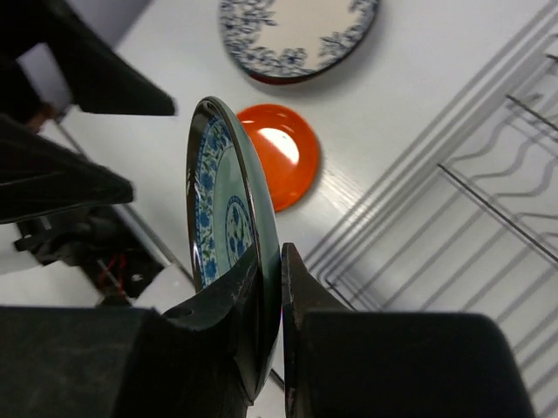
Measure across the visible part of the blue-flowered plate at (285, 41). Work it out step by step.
Actual size ≈ 18.4 cm
Opposite edges: (224, 41), (359, 41)
Apparent size = 359 − 224 = 135 px
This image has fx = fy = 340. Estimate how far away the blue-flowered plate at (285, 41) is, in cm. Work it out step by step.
Distance = focal length × actual size ÷ apparent size = 340 × 18.4 ÷ 135 = 46.3 cm
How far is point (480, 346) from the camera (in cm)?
3.1
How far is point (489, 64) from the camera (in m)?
0.414
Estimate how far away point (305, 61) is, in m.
0.444
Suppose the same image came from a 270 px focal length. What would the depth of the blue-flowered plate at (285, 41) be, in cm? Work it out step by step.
Distance = focal length × actual size ÷ apparent size = 270 × 18.4 ÷ 135 = 36.8 cm
